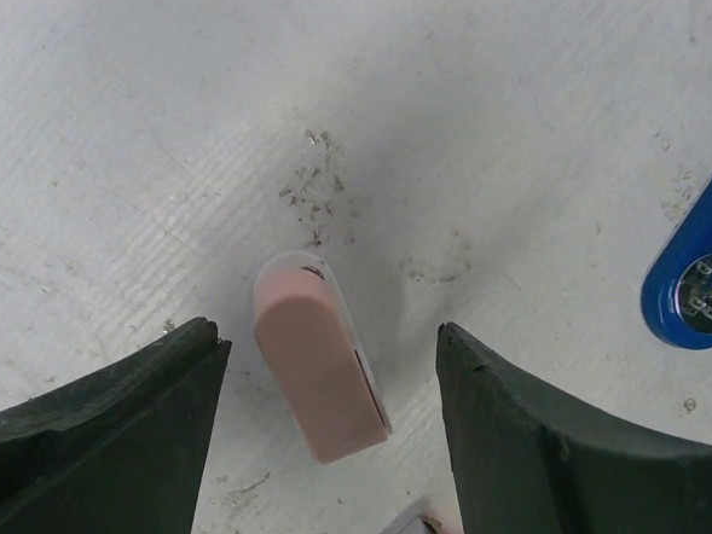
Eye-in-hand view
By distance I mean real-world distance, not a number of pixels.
Between the point at x=409, y=341 and the point at x=422, y=99, the distance is 82 mm.
Between the point at x=323, y=102 and the point at x=608, y=297, the distance is 121 mm.
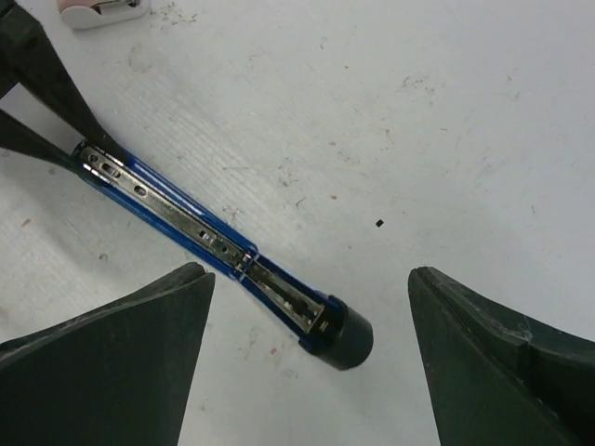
Between the point at x=231, y=291 and the point at x=505, y=150, the distance is 266 mm.
Between the point at x=427, y=101 and the point at x=134, y=355, the distance is 330 mm.
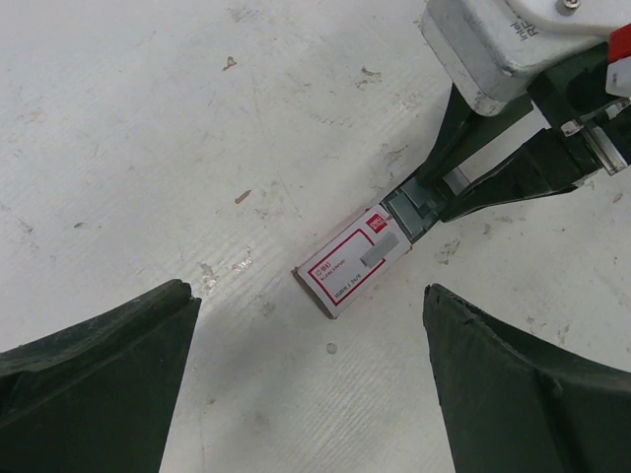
Between the point at x=389, y=309 and the point at x=33, y=381, the distance is 227 mm.
Between the point at x=80, y=222 and the point at x=540, y=445, the distance is 260 mm.
